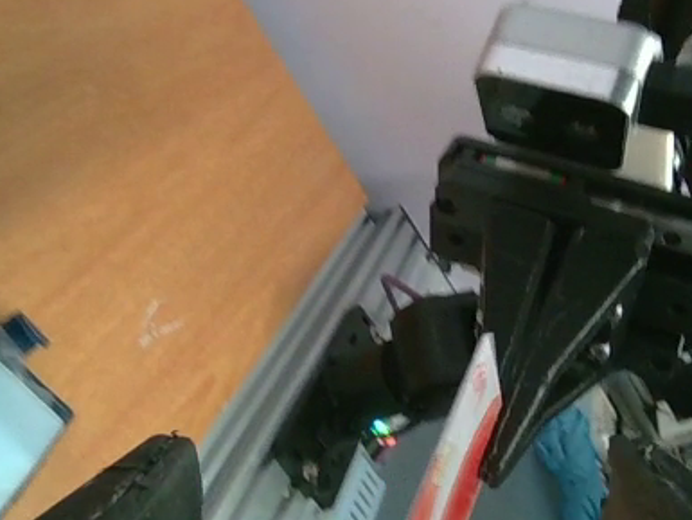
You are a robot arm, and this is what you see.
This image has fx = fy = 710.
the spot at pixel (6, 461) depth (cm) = 35.9
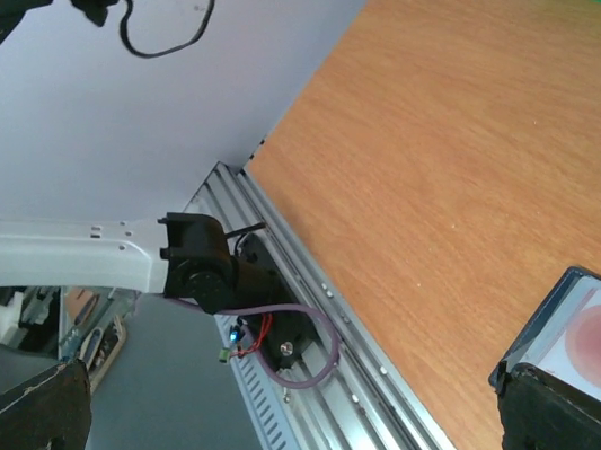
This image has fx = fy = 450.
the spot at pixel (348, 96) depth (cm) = 58.4
